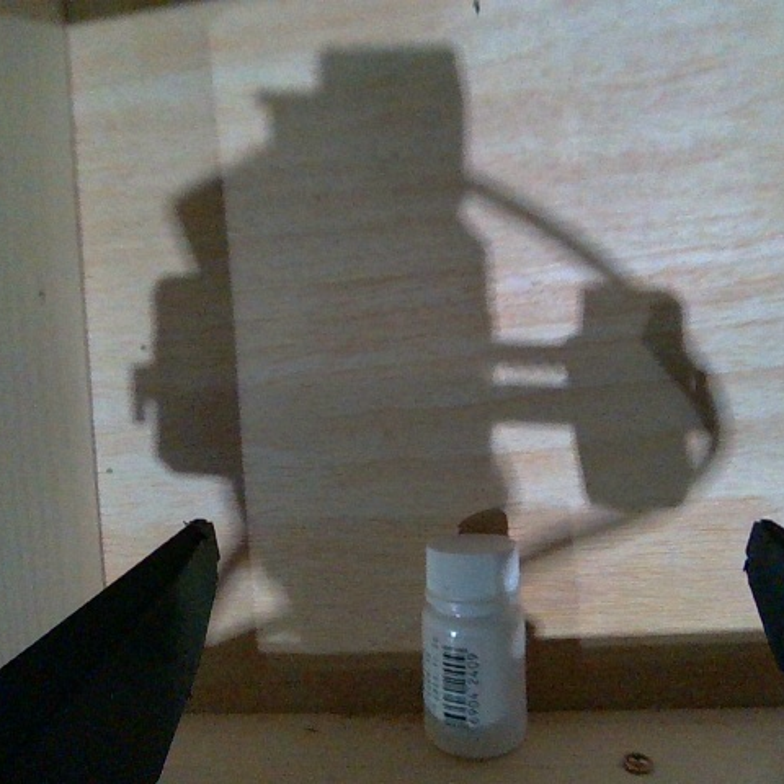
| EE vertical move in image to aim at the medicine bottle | down |
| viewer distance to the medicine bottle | 17 centimetres |
